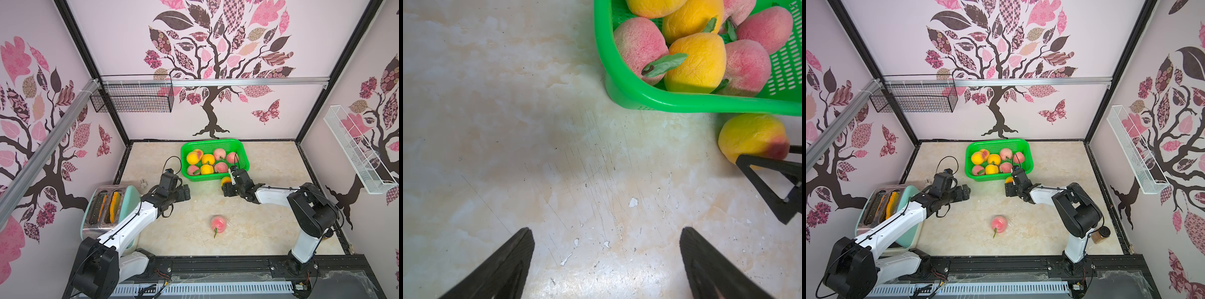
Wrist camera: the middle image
What's the horizontal offset of the yellow peach @ x=749, y=134 from the tool tip in this view?
19cm right
So how far away from us is the yellow peach @ x=749, y=134 in this picture?
22cm
